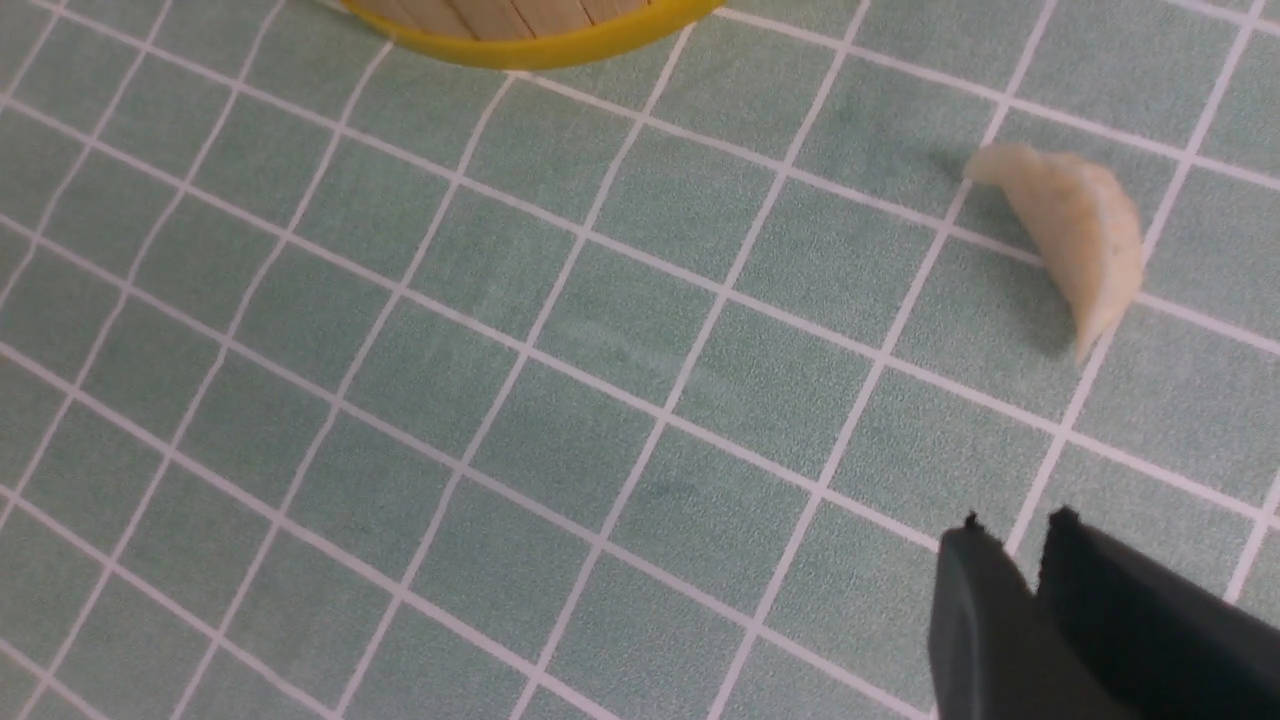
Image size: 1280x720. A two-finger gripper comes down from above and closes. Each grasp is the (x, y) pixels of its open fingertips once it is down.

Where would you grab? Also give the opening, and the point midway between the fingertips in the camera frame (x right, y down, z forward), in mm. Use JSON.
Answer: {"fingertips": [[993, 269], [1156, 186]], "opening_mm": 45, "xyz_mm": [109, -39, 240]}

